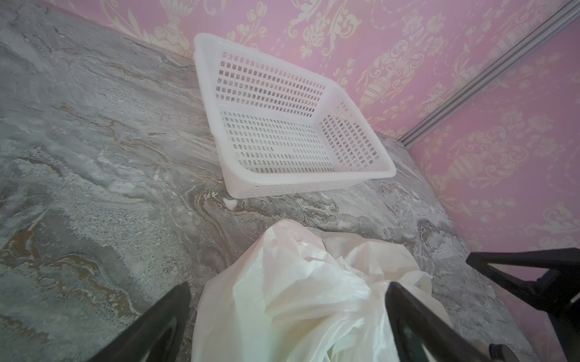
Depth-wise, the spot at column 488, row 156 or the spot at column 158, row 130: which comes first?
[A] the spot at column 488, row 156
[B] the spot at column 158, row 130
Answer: B
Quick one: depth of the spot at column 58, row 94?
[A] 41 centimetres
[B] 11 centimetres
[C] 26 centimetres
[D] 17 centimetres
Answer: C
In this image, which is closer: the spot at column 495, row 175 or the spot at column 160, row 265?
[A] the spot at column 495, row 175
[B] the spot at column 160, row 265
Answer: B
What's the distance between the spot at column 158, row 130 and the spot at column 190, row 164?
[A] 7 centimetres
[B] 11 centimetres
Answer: A
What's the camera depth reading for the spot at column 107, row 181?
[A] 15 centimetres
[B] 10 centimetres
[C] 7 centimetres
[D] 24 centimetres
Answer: D
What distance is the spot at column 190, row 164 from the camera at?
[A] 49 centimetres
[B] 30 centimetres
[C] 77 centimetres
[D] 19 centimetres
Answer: B
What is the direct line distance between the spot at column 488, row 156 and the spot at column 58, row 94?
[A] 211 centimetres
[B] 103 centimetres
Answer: B
